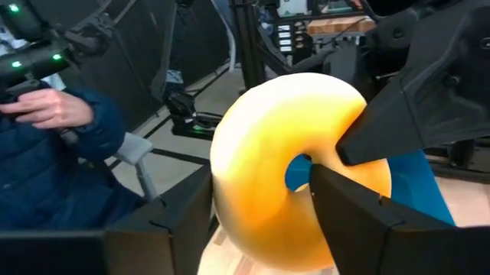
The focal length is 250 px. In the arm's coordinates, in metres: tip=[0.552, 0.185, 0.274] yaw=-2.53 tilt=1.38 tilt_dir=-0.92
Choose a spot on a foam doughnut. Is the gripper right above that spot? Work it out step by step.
Foam doughnut: pixel (288, 119)
Where the gripper would land: (268, 179)
Offset right in the image ~ 0.013 m
Offset up in the image ~ -0.004 m
Image right, in the arm's axes = (cos(yaw), sin(yaw)) = (cos(-2.53), sin(-2.53)) = (-0.819, -0.574)
Image up, in the arm's axes = (-sin(yaw), cos(yaw)) = (0.574, -0.819)
Move = offset right * image right + offset up * image up = 0.013 * (-0.819, -0.574) + (-0.004) * (0.574, -0.819) = (-0.013, -0.004) m
New position = tip + move = (0.552, 0.185) + (-0.013, -0.004) = (0.539, 0.181) m
Length of the move = sqrt((-0.013)**2 + (-0.004)**2) = 0.014 m
Lined up (within 0.02 m)? 0.014 < 0.02, so yes
